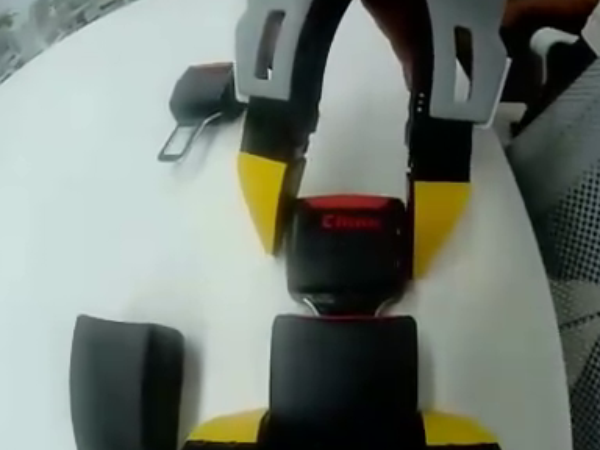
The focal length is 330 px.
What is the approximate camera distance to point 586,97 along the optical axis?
0.382 feet

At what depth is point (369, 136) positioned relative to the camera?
192 millimetres

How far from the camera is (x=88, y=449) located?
0.324ft

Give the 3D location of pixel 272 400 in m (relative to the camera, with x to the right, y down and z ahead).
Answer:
(-0.010, 0.056, 0.095)

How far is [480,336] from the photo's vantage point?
12.6 cm

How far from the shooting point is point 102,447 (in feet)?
0.32

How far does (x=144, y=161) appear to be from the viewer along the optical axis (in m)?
0.21

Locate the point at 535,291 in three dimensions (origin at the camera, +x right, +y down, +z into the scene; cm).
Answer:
(11.6, 3.1, 13.2)

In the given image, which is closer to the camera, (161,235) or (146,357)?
(146,357)

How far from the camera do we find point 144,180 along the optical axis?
0.651ft

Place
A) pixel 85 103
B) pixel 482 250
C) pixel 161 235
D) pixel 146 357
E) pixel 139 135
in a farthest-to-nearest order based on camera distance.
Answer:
pixel 85 103 → pixel 139 135 → pixel 161 235 → pixel 482 250 → pixel 146 357

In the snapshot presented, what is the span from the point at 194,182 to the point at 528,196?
200mm

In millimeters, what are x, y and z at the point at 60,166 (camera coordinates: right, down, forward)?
(-207, -54, 227)

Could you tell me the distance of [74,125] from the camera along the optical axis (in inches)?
10.00

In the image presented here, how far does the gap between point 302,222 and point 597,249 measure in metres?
0.15

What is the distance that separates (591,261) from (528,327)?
1.98 inches

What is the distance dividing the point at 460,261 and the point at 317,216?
0.07 m

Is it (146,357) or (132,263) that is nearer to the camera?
(146,357)

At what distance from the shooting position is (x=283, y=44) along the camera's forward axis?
108 mm

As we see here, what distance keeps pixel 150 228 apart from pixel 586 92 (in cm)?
25.4

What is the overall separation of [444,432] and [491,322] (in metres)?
0.07

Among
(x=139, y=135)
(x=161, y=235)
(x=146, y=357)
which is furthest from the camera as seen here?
(x=139, y=135)

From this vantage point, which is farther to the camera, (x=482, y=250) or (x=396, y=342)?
(x=482, y=250)
